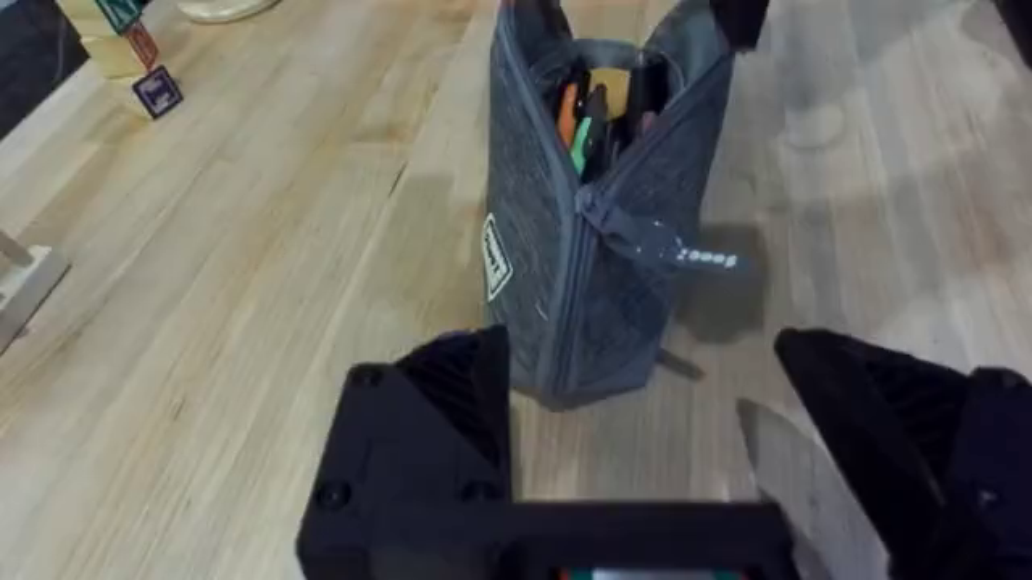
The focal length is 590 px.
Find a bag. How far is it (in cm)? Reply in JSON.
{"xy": [557, 260], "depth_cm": 21.8}
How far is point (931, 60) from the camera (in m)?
0.39
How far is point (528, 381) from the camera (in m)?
0.25
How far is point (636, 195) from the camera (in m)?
0.23
